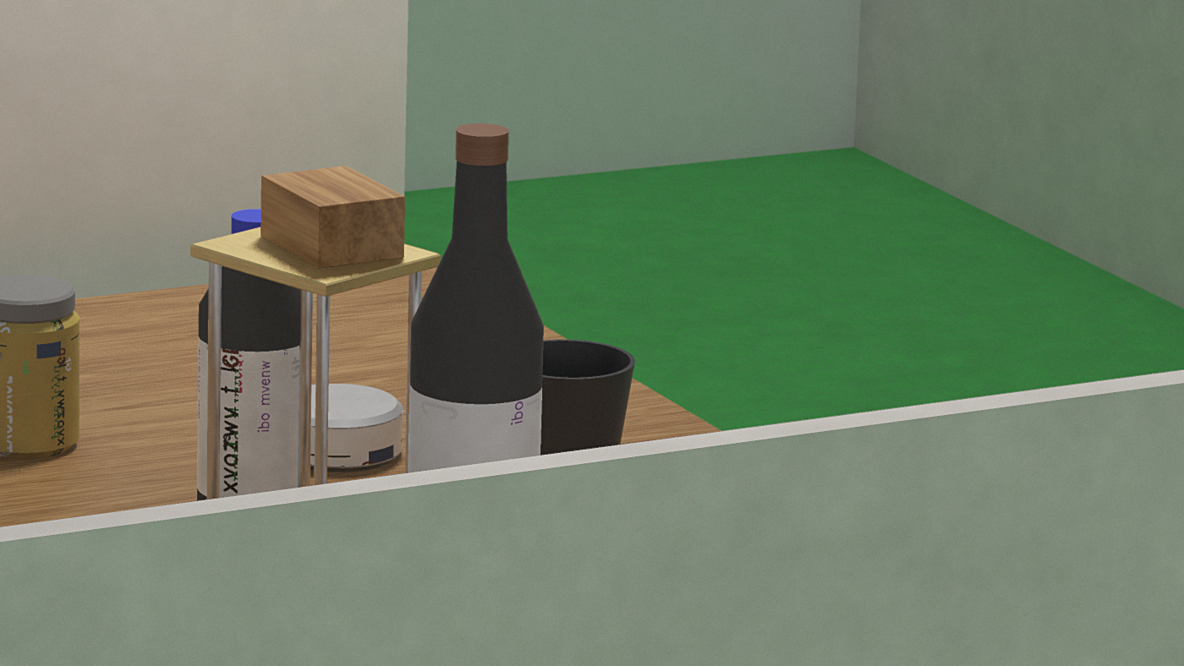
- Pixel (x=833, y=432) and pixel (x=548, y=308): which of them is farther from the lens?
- Pixel (x=548, y=308)
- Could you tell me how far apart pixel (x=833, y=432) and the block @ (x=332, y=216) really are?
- 0.4 meters
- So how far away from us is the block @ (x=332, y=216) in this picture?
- 2.9 meters
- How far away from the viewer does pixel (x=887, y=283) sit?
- 6.8 meters
